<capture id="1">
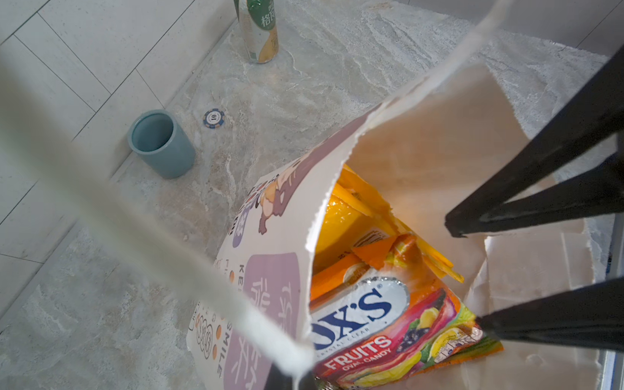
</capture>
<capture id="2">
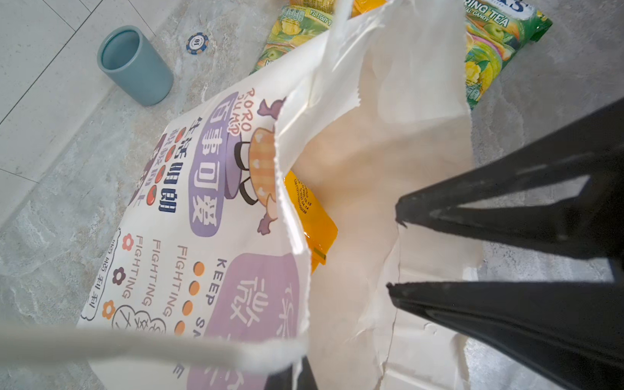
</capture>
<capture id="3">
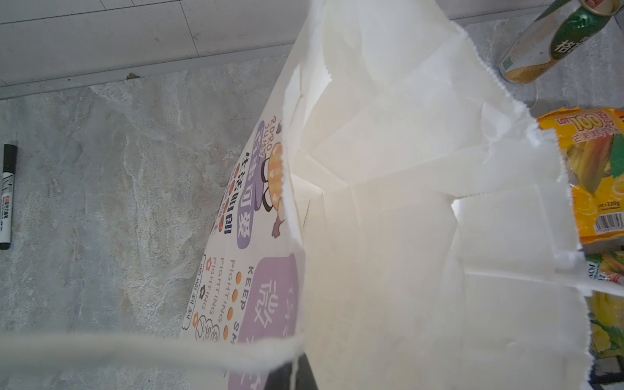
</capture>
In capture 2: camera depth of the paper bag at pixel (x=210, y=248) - 0.13 metres
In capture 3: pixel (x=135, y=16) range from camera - 0.37 metres
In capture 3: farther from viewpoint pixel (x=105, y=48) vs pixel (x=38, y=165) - Pixel (x=105, y=48)
